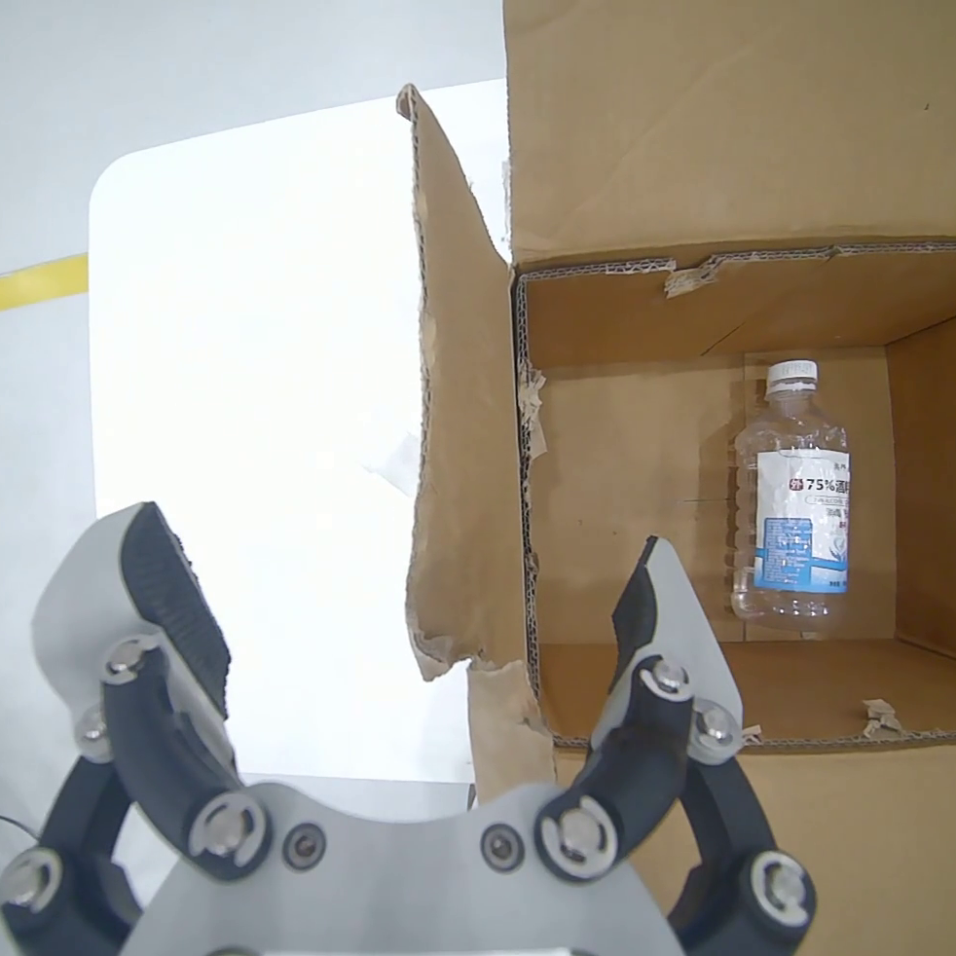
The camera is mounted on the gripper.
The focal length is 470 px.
Pushing the cardboard box at <734, 187> to the blue-and-white label moves it, in depth from the camera, farther
The cardboard box at <734, 187> reaches the bottle at <790, 569> after moving, by the camera's directions, 102 mm to the right, 180 mm down and 96 mm forward.
